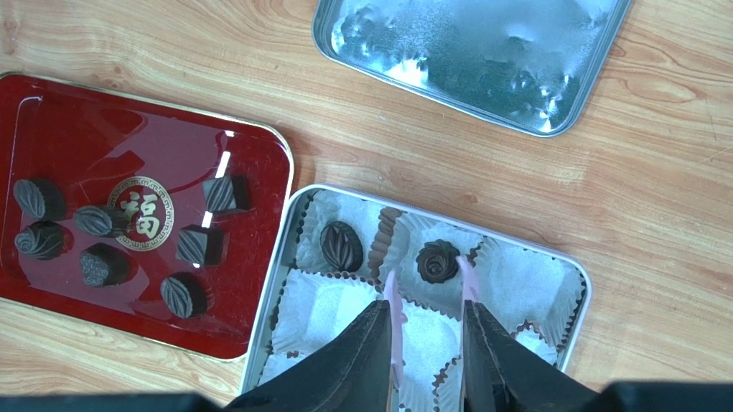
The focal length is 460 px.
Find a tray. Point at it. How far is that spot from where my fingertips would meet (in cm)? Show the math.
Where the fingertips would meet: at (423, 310), depth ~ 14.9 cm
Tray: at (123, 148), depth ~ 33.9 cm
Forward = object depth - fingertip depth = 33.9 - 14.9 = 19.0 cm
Right of the fingertips ~ -22.2 cm
Down from the fingertips ~ -9.7 cm
Total distance = sqrt(forward**2 + right**2 + down**2) = sqrt(19.0**2 + (-22.2)**2 + (-9.7)**2) = 30.8 cm
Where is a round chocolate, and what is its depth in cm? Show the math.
Location: (40, 239)
Edges: (39, 222), (39, 259)
Size in the image = 259 - 222 = 37 px
True size ~ 2.8 cm
Distance = focal length * true size / size in the image = 460 * 2.8 / 37 = 34.8 cm
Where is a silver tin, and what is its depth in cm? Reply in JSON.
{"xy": [500, 58], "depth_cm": 30.2}
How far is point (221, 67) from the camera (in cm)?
32.7
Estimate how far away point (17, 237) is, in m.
0.335
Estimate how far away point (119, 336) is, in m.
0.355
